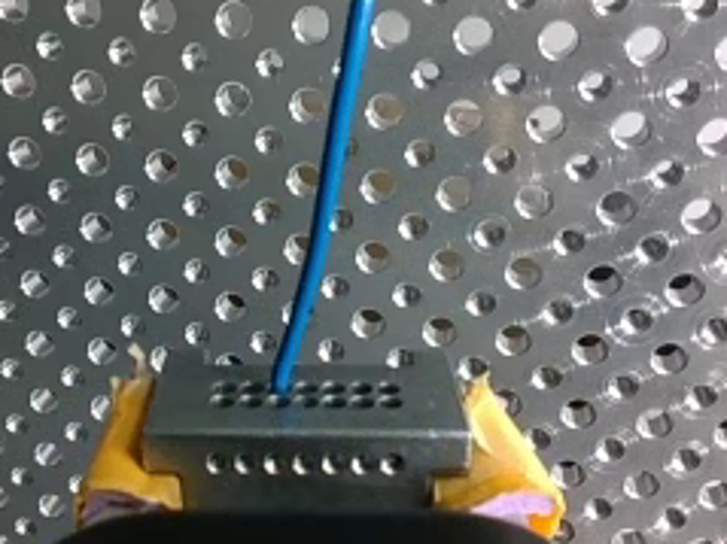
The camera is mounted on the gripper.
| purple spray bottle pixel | Not in the image. |
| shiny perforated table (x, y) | (710, 199) |
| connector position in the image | (305, 408) |
